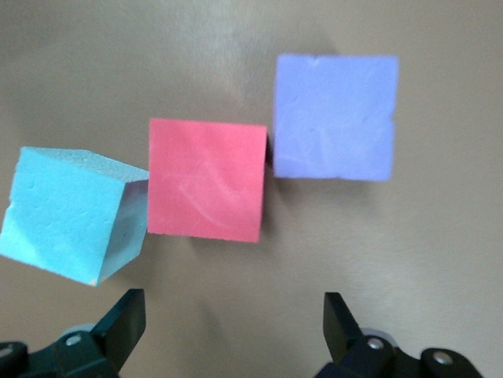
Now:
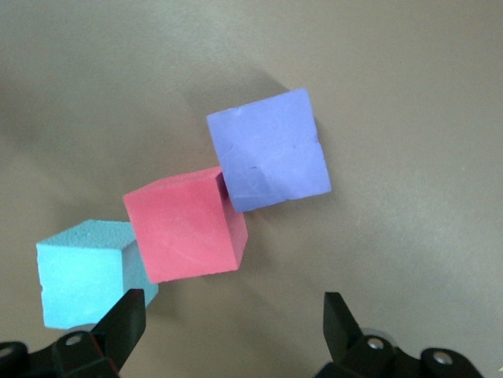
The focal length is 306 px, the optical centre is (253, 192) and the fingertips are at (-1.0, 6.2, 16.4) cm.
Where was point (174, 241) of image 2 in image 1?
[193, 188]
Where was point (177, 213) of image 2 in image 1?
[208, 157]
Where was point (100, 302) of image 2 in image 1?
[78, 239]
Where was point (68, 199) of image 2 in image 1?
[70, 120]
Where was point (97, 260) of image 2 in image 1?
[91, 187]
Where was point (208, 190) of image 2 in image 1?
[253, 140]
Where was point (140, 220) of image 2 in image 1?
[161, 153]
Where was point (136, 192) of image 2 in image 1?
[168, 120]
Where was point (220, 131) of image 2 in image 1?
[288, 78]
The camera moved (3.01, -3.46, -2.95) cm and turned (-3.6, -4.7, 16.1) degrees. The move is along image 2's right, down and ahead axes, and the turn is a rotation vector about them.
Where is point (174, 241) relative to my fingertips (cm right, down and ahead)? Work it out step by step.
In image 1: (193, 188)
Lens distortion: small
Corrected for the turn = (193, 188) rotated by (3.6, 4.7, -16.1) degrees = (217, 182)
Disparity in y = 182 - 241 = -59 px
Pixels from centre = 182 - 192 = -10 px
Depth = (focal length · move down - pixels from centre · move ahead) / disparity = (306 · (-3.46) - (-10) · (-2.95)) / (-59) = (-1058.76 - 29.5) / (-59) = -1088.26 / (-59) = 18.4 cm
Right of the camera = (x - centre x) · depth / focal length = (174 - 253) · 18.4 / 306 = -4.8 cm
Down from the camera = (y - centre y) · depth / focal length = (241 - 192) · 18.4 / 306 = 2.9 cm
Offset = (right, down, depth) - fingertips = (-4.8, 2.9, 18.4) - (-1.0, 6.2, 16.4) = (-3.8, -3.3, 2.0) cm
Between the fingers? no
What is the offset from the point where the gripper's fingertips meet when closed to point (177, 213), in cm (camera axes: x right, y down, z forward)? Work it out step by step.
In image 1: (208, 157)
Lens distortion: small
Corrected for the turn = (208, 157) rotated by (3.6, 4.7, -16.1) degrees = (222, 148)
Disparity in y = 148 - 213 = -65 px
Pixels from centre = 148 - 192 = -44 px
Depth = (focal length · move down - pixels from centre · move ahead) / disparity = (306 · (-3.46) - (-44) · (-2.95)) / (-65) = (-1058.76 - 129.8) / (-65) = -1188.56 / (-65) = 18.3 cm
Right of the camera = (x - centre x) · depth / focal length = (177 - 253) · 18.3 / 306 = -4.5 cm
Down from the camera = (y - centre y) · depth / focal length = (213 - 192) · 18.3 / 306 = 1.3 cm
Offset = (right, down, depth) - fingertips = (-4.5, 1.3, 18.3) - (-1.0, 6.2, 16.4) = (-3.5, -4.9, 1.9) cm
Between the fingers? no
